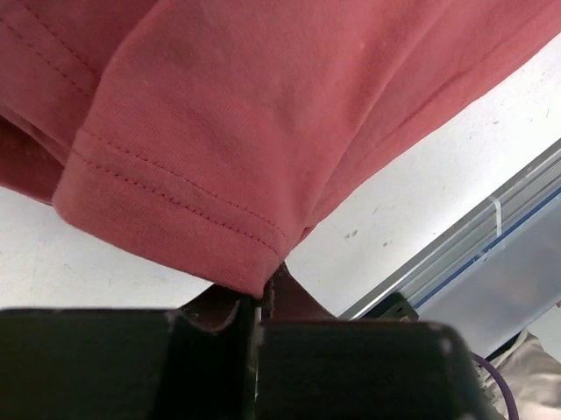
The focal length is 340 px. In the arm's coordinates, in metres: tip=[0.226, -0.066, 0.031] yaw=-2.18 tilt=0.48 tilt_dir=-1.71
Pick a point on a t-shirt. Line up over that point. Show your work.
T-shirt: at (263, 114)
Spot straight below the gripper: (243, 215)
Error right in the picture ≈ -0.003 m
Error up in the picture ≈ 0.067 m
Picture right, in the arm's axes = (cos(yaw), sin(yaw)) = (cos(-2.18), sin(-2.18)) = (-0.572, -0.820)
Picture up, in the arm's axes = (-sin(yaw), cos(yaw)) = (0.820, -0.572)
Move = error right · picture right + error up · picture up = -0.003 · (-0.572, -0.820) + 0.067 · (0.820, -0.572) = (0.057, -0.036) m
Target = tip + move = (0.226, -0.066) + (0.057, -0.036) = (0.283, -0.102) m
Length of the move = √(0.057² + (-0.036)²) = 0.067 m
Lined up before the move (within 0.02 m)? 0.067 ≥ 0.02, so no
